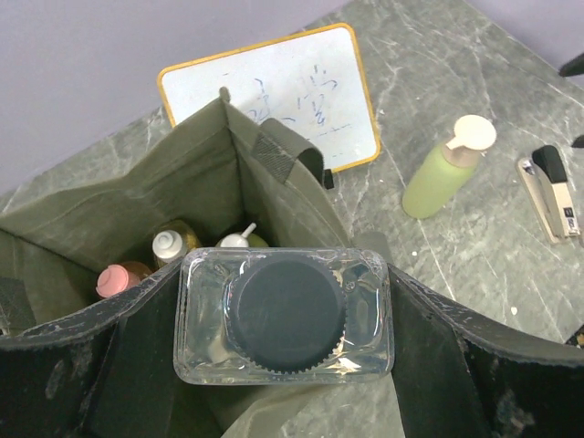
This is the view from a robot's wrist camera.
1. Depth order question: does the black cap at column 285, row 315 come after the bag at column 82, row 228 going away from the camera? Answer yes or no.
No
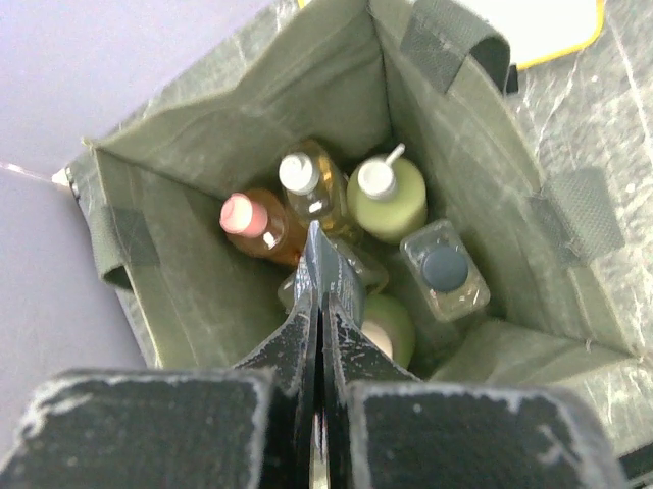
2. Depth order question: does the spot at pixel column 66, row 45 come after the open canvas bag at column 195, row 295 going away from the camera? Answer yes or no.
Yes
